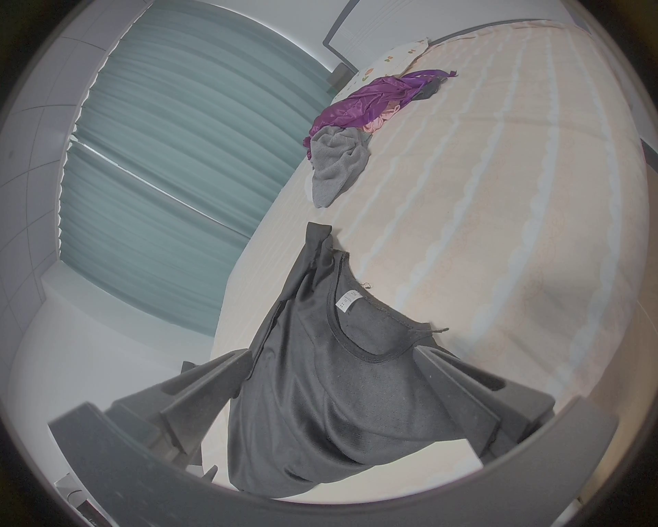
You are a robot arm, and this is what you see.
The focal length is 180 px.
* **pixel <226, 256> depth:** 164.5 cm
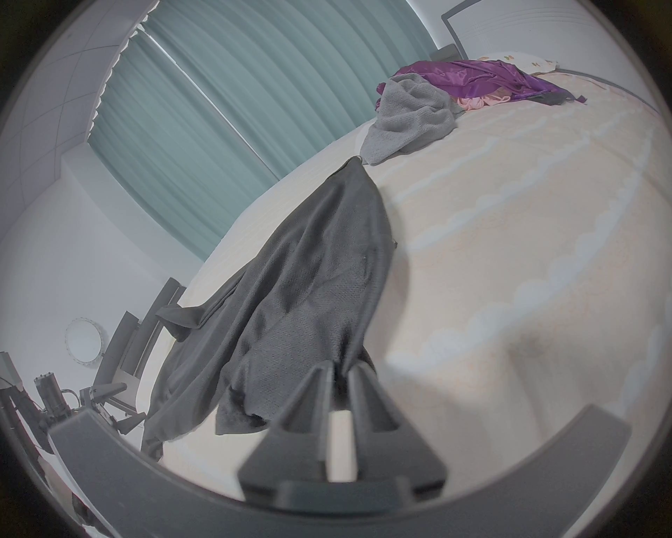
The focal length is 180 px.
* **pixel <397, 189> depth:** 19.2 cm
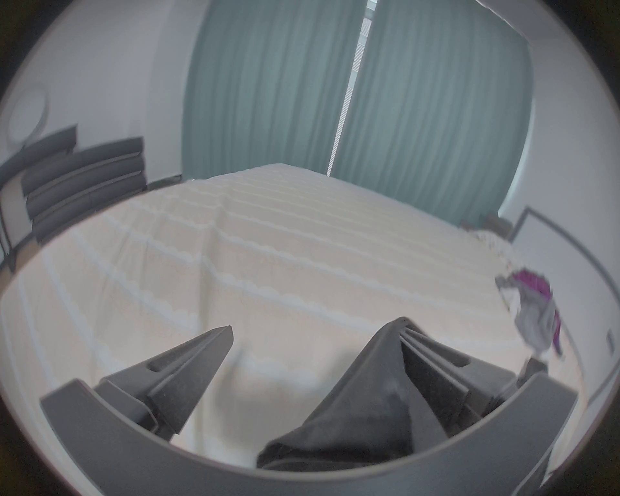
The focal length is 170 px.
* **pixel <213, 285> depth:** 17.2 cm
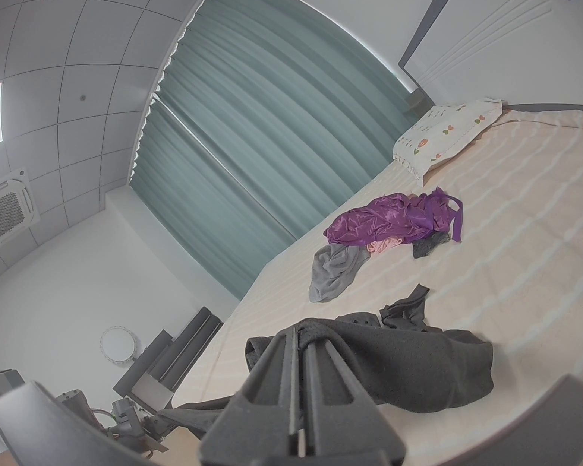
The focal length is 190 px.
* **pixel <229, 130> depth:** 173.0 cm
